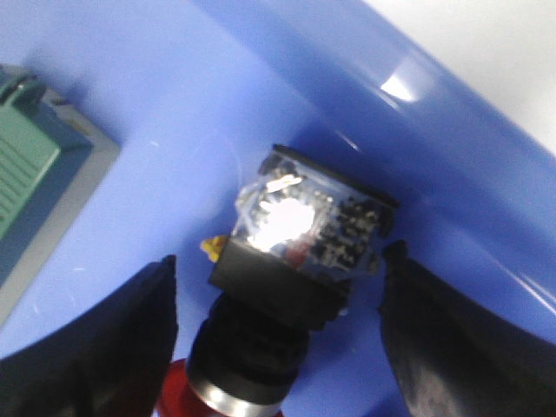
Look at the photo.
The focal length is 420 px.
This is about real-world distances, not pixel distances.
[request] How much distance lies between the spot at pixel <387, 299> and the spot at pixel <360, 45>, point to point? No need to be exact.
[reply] 6 cm.
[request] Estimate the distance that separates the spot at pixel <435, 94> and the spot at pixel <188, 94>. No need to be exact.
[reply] 8 cm.
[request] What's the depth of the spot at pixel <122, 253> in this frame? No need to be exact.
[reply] 15 cm.
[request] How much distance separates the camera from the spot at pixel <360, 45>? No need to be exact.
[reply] 10 cm.
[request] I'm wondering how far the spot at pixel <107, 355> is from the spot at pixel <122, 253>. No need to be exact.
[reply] 7 cm.
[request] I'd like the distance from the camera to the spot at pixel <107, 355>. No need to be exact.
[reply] 8 cm.
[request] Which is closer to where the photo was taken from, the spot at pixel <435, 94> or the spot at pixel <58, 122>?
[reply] The spot at pixel <435, 94>.
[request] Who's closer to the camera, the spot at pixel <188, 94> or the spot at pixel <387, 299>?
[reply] The spot at pixel <387, 299>.
